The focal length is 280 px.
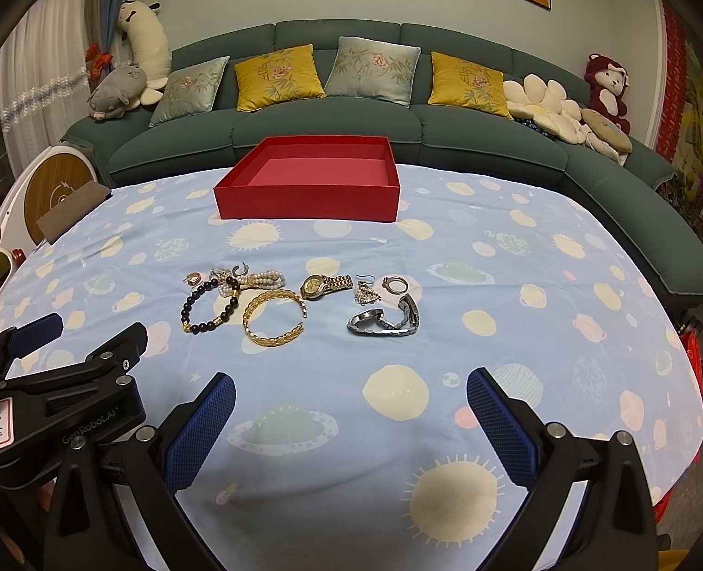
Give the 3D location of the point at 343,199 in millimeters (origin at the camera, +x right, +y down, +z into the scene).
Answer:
(-10, -105, 334)

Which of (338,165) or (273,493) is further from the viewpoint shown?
(338,165)

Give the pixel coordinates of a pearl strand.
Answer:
[255, 282]

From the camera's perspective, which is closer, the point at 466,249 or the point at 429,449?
the point at 429,449

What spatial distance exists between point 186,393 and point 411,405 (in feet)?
0.564

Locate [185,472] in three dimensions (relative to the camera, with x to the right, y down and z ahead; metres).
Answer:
(-0.050, 0.056, 0.060)

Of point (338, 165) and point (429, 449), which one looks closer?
point (429, 449)

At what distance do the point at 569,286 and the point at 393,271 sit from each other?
0.230 meters

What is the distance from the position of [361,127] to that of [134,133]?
1.203 m

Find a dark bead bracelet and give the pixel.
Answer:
(208,307)

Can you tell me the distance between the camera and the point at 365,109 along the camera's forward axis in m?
0.956

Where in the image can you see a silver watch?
[386, 317]

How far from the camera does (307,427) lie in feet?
0.570

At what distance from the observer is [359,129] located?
35.35 inches

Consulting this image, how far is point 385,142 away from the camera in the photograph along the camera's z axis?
0.494 m

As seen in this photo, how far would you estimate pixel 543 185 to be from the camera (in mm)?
971

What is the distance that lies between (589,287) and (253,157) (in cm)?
56.2

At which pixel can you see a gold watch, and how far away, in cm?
[324, 283], 25.7 cm

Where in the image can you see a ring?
(394, 283)

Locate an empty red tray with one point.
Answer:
(310, 199)

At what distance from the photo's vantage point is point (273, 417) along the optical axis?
17.8 centimetres

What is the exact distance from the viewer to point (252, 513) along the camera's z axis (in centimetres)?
12.7

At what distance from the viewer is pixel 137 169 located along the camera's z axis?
0.918 metres
